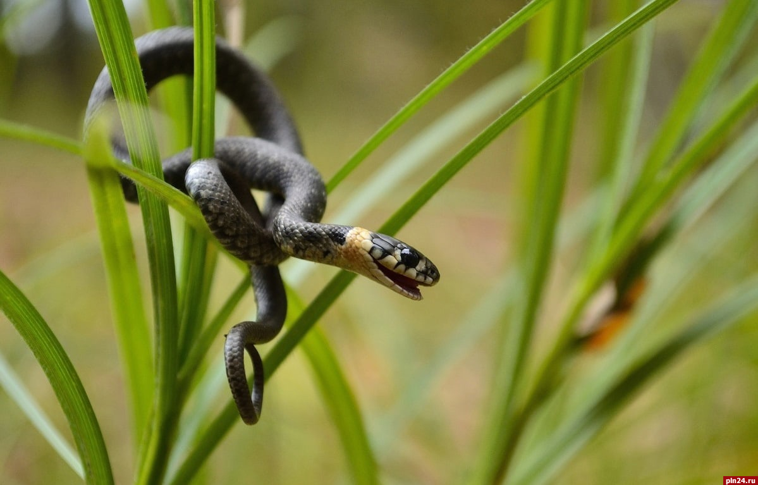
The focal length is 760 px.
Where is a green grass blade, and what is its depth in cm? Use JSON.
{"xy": [121, 277], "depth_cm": 12.1}
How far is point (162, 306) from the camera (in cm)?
11.2
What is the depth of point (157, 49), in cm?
14.1
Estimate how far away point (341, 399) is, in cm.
14.6
